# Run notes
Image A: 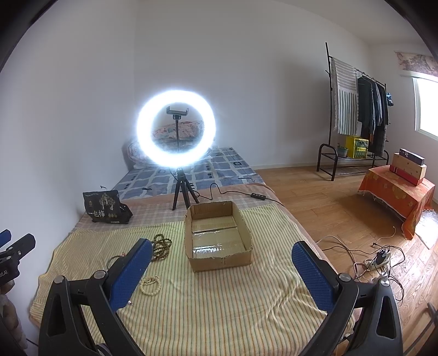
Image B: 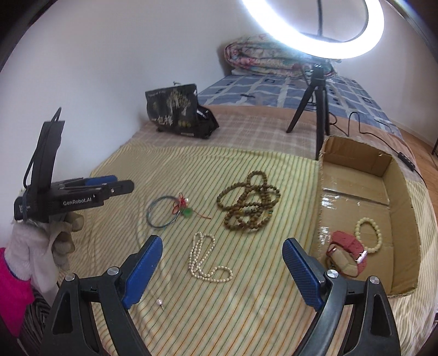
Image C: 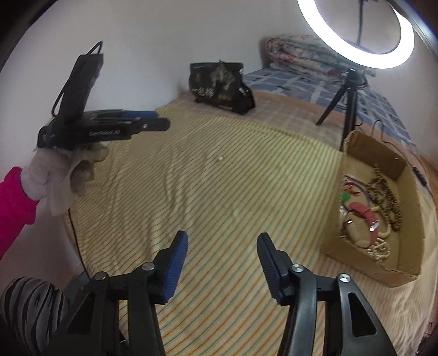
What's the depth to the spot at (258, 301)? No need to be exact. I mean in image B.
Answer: 17cm
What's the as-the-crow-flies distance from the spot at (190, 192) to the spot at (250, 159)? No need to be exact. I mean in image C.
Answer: 13cm
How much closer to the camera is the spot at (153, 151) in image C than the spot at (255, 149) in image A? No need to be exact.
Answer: 159cm
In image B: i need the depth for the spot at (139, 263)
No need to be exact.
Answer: 8cm
